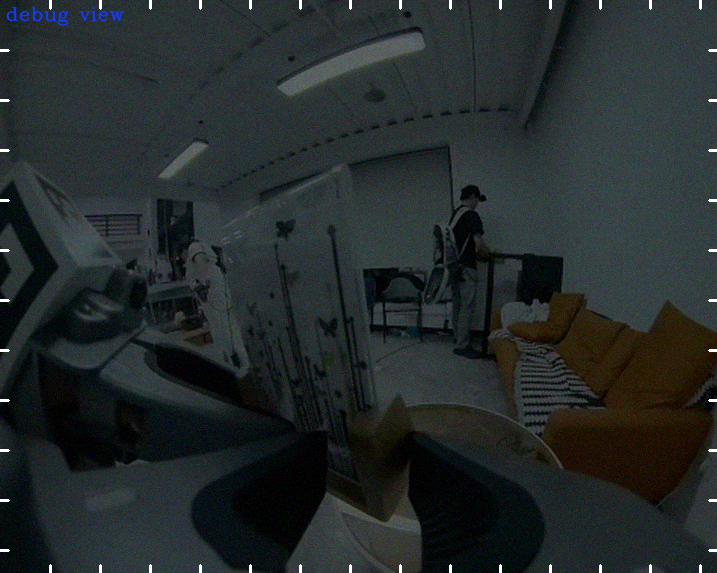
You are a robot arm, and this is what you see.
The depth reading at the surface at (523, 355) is 114 cm.
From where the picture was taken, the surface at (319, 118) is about 254 cm away.
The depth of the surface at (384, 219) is 317 cm.
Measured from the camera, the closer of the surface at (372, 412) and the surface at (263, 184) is the surface at (372, 412).
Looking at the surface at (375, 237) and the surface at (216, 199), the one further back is the surface at (216, 199).
